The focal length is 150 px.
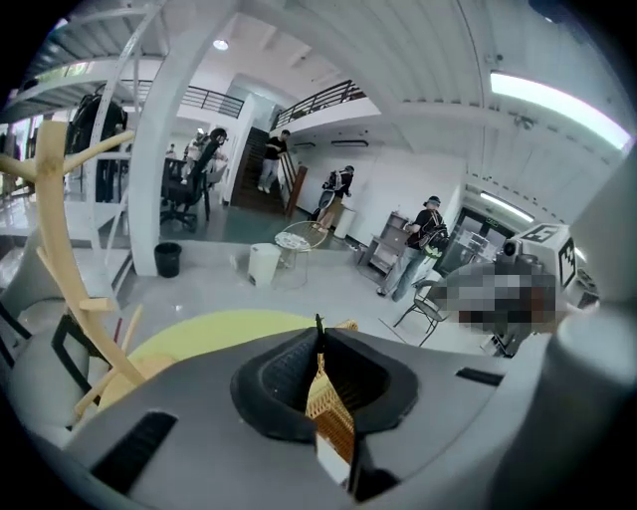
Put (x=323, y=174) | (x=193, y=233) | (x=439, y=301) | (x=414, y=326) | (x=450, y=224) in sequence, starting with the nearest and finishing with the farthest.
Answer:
(x=193, y=233), (x=439, y=301), (x=414, y=326), (x=450, y=224), (x=323, y=174)

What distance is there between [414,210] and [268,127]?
6.844 meters

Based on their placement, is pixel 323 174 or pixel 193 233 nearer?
pixel 193 233

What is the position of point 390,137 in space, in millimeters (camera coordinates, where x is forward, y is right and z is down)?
(2570, 1531, -2504)

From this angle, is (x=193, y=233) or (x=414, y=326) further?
(x=414, y=326)

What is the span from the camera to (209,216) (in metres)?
1.877

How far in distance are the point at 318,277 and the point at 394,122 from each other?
9.219ft

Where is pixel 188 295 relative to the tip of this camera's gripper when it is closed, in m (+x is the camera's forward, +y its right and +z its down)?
(0.923, -1.129, 0.297)

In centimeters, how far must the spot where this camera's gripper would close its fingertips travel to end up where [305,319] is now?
34.0

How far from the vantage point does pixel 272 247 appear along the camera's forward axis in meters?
1.512

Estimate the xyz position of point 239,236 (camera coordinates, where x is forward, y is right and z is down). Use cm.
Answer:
(169.9, -96.9, -22.0)

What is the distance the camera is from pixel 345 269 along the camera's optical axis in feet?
8.997

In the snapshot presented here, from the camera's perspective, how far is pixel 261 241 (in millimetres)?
1800

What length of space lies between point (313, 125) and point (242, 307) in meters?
3.965

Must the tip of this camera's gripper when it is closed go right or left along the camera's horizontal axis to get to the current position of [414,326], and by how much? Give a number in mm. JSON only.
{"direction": "right", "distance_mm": 1312}

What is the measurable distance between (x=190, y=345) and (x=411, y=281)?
2.552 meters

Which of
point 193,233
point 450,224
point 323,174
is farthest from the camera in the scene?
point 323,174

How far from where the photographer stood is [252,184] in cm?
335.2

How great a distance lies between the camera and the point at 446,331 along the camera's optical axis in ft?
6.041

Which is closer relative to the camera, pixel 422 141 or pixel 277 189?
pixel 422 141

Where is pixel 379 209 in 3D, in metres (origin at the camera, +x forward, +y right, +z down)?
(3.119, 1.336, -0.995)

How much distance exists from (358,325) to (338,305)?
1.086 ft

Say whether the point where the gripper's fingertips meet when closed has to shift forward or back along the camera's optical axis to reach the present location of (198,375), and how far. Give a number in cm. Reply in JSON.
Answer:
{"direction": "back", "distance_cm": 6.7}

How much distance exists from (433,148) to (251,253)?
3624 millimetres

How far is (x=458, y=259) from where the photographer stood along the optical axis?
374.4 centimetres

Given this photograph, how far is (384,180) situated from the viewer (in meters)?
2.970

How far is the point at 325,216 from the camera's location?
340.0cm
